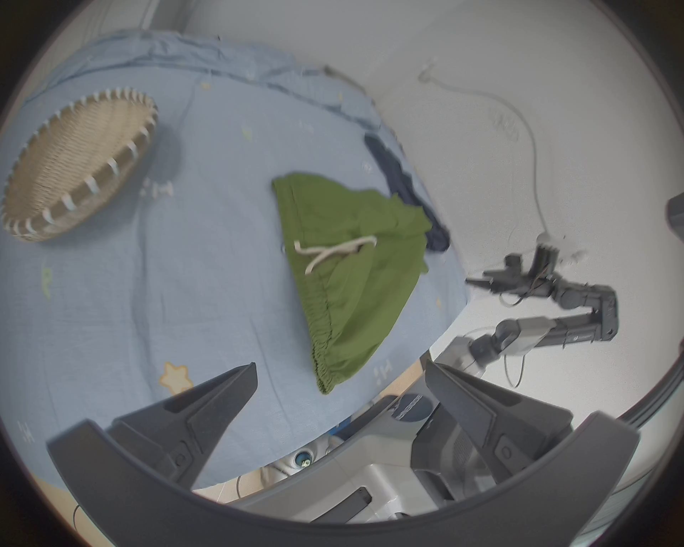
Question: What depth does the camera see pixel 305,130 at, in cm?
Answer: 42.6 cm.

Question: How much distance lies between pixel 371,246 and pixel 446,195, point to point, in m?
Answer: 0.827 m.

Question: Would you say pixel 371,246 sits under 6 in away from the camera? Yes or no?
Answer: No.

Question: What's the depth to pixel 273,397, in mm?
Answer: 190 mm.

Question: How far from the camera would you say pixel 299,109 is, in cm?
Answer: 45.8 cm.

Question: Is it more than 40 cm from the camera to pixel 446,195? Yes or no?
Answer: Yes.

